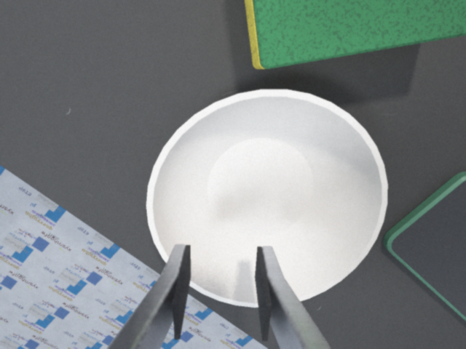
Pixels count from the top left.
the bowl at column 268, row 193 less than 3 centimetres from the end effector fingertips
(yes/no)
No.
Can you see if pixel column 345, row 311 is left of the fingertips? (yes/no)
No.
Which direction, left or right, aligns the end effector with pixel column 425, row 162?
Right.
Is pixel column 448, row 219 inside 30 centimetres of the manipulator's finger tips? (yes/no)
Yes.
What forward advance puts the fingertips level with pixel column 345, row 311? Measure in cm. Round it. Don't use digits.
Five centimetres.
